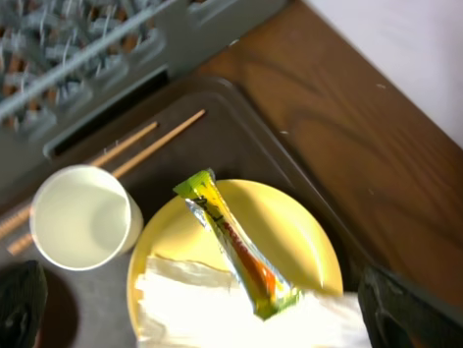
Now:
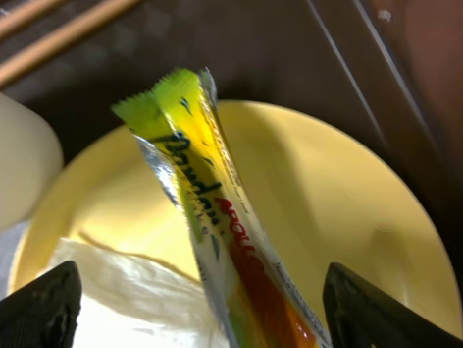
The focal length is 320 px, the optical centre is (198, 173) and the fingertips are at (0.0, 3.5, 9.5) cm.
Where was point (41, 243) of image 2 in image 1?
[139, 259]
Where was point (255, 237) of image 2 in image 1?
[241, 234]
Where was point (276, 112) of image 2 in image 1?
[243, 182]
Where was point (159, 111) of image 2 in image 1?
[191, 188]
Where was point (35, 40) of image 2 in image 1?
[123, 163]
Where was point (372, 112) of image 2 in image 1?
[287, 177]
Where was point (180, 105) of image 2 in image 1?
[200, 185]
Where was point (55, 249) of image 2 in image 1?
[146, 262]
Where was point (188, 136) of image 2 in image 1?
[206, 197]
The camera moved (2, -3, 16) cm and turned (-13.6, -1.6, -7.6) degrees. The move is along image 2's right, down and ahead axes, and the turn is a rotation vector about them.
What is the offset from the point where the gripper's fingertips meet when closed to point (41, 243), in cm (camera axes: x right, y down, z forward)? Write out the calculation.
Same point in image 1: (139, 259)
Lens distortion: small
Corrected for the turn = (139, 259) rotated by (13.6, 1.6, 7.6) degrees = (144, 173)
Disparity in x = 144 - 41 = 103 px
Pixels from centre = 144 - 198 = -54 px
Depth = (focal length * move right - pixels from centre * move ahead) / disparity = (320 * 2 - (-54) * 16) / 103 = (640 - (-864)) / 103 = 1504 / 103 = 14.6 cm
Right of the camera = (x - centre x) * depth / focal length = (41 - 198) * 14.6 / 320 = -7.2 cm
Down from the camera = (y - centre y) * depth / focal length = (243 - 173) * 14.6 / 320 = 3.2 cm
Offset = (right, down, depth) - fingertips = (-7.2, 3.2, 14.6) - (0.0, 3.5, 9.5) = (-7.2, -0.3, 5.1) cm
Between the fingers? no
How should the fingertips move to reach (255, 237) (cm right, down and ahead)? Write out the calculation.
Same point in image 1: (241, 234)
Lens distortion: small
Corrected for the turn = (241, 234) rotated by (13.6, 1.6, 7.6) degrees = (246, 163)
Disparity in y = 163 - 237 = -74 px
Pixels from centre = 163 - 173 = -10 px
Depth = (focal length * move down - pixels from centre * move ahead) / disparity = (320 * (-3) - (-10) * 16) / (-74) = (-960 - (-160)) / (-74) = -800 / (-74) = 10.8 cm
Right of the camera = (x - centre x) * depth / focal length = (255 - 198) * 10.8 / 320 = 1.9 cm
Down from the camera = (y - centre y) * depth / focal length = (237 - 173) * 10.8 / 320 = 2.2 cm
Offset = (right, down, depth) - fingertips = (1.9, 2.2, 10.8) - (0.0, 3.5, 9.5) = (1.9, -1.3, 1.3) cm
Between the fingers? no
